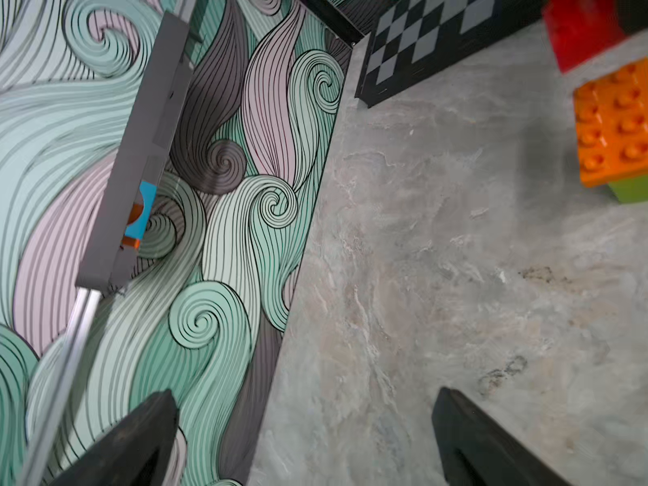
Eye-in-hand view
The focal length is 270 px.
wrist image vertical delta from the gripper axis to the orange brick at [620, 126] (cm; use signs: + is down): -8
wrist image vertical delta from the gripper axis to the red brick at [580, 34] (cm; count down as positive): -11
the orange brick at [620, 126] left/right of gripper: right
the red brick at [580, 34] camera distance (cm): 13
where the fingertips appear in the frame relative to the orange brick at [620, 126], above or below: below
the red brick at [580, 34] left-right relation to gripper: right
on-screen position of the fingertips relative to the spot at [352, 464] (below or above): above
